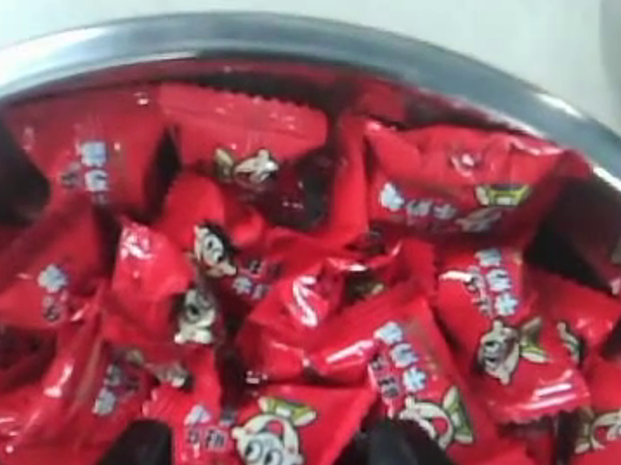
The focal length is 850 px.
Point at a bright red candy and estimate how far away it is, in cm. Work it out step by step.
Position in the image: (92, 141)
Endpoints: (26, 151), (156, 151)
Span in pixels = 156 - 26 = 130 px
Real span ≈ 2.4 cm
Depth = focal length × real span / span in pixels = 850 × 2.4 / 130 = 15.7 cm
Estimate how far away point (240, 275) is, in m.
0.164
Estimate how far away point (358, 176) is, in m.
0.159
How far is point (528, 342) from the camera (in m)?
0.162
